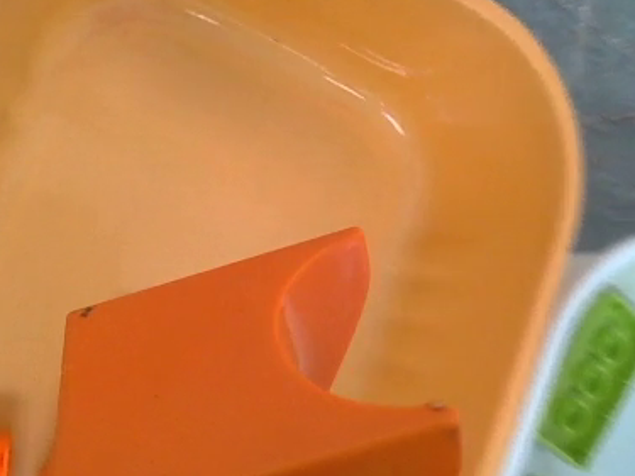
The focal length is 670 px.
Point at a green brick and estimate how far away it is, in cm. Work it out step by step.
Position in the image: (615, 339)
Opposite edges: (553, 448), (631, 307)
Apparent size = √((631 − 553)² + (448 − 307)²) = 161 px
True size ≈ 6.4 cm
Depth = focal length × true size / apparent size = 670 × 6.4 / 161 = 26.6 cm
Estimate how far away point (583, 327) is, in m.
0.258
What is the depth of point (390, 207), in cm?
23.1
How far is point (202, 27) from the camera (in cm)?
20.7
